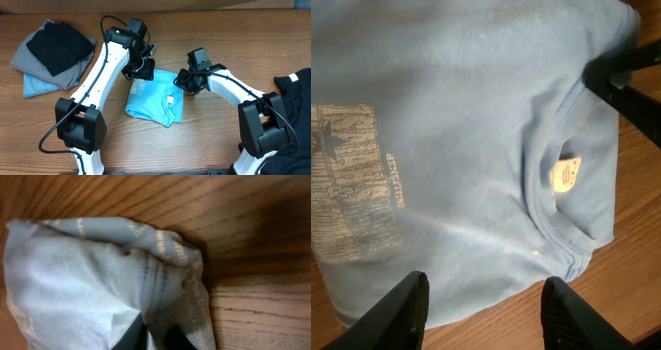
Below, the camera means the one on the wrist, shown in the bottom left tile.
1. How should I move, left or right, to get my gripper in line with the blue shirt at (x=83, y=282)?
Looks like left.
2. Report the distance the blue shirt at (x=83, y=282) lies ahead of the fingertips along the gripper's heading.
0.9 inches or so.
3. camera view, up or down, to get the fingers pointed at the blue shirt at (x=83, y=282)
Move up in the image.
